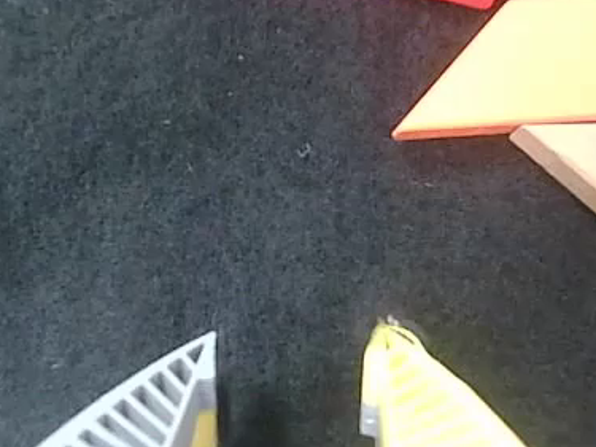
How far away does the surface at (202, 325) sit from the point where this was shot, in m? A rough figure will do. Somewhere near 0.14 metres.
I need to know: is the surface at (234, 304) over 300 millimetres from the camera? Nope.
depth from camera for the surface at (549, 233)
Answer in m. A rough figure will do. It's roughly 0.16 metres from the lens.
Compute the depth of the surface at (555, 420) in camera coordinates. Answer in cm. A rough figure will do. I'd say 14 centimetres.
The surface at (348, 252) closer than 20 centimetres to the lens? Yep.
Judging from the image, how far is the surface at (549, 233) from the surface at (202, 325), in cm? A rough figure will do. Somewhere around 8 centimetres.
